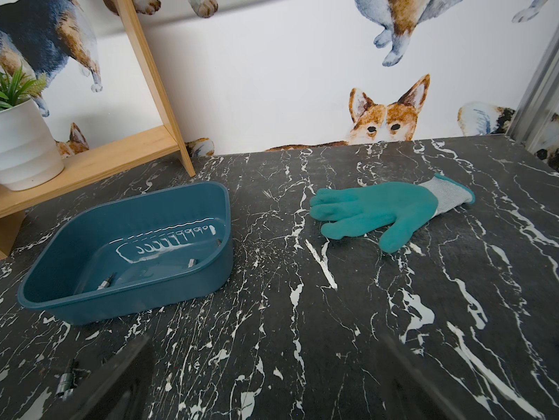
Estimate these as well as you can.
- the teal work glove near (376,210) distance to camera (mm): 341
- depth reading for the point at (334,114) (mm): 526
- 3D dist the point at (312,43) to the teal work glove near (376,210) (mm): 326
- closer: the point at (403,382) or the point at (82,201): point at (403,382)
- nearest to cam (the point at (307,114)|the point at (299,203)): point at (299,203)
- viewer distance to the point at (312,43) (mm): 455
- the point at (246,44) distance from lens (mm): 463
